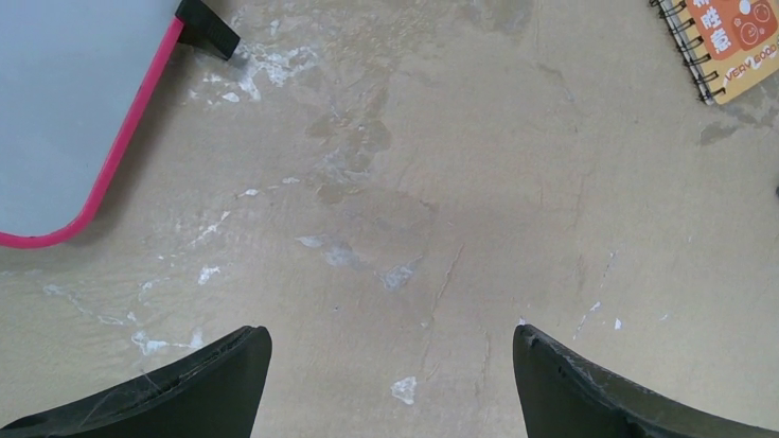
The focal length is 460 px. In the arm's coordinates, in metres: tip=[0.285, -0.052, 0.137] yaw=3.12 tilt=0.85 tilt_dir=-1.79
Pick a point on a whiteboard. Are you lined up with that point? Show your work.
Whiteboard: at (54, 55)
Where the gripper would land, going straight down: (353, 300)
Offset right in the image ≈ -0.129 m
Offset up in the image ≈ 0.109 m
Image right, in the arm's axes = (cos(yaw), sin(yaw)) = (cos(3.12), sin(3.12)) = (-1.000, 0.022)
Image up, in the arm's axes = (-sin(yaw), cos(yaw)) = (-0.022, -1.000)
Move = offset right * image right + offset up * image up = -0.129 * (-1.000, 0.022) + 0.109 * (-0.022, -1.000) = (0.127, -0.112) m
New position = tip + move = (0.285, -0.052) + (0.127, -0.112) = (0.412, -0.164) m
Distance to move = sqrt(0.127^2 + (-0.112)^2) = 0.169 m
Lined up (within 0.02 m)? 0.169 >= 0.02, so no
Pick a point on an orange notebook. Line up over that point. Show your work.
Orange notebook: at (731, 34)
Where the gripper would land, going straight down: (353, 300)
Offset right in the image ≈ 0.249 m
Offset up in the image ≈ 0.175 m
Image right, in the arm's axes = (cos(yaw), sin(yaw)) = (cos(3.12), sin(3.12)) = (-1.000, 0.022)
Image up, in the arm's axes = (-sin(yaw), cos(yaw)) = (-0.022, -1.000)
Move = offset right * image right + offset up * image up = 0.249 * (-1.000, 0.022) + 0.175 * (-0.022, -1.000) = (-0.253, -0.170) m
New position = tip + move = (0.285, -0.052) + (-0.253, -0.170) = (0.032, -0.222) m
Distance to move = sqrt((-0.253)^2 + (-0.170)^2) = 0.305 m
Lined up to begin with (within 0.02 m)? 0.305 >= 0.02, so no
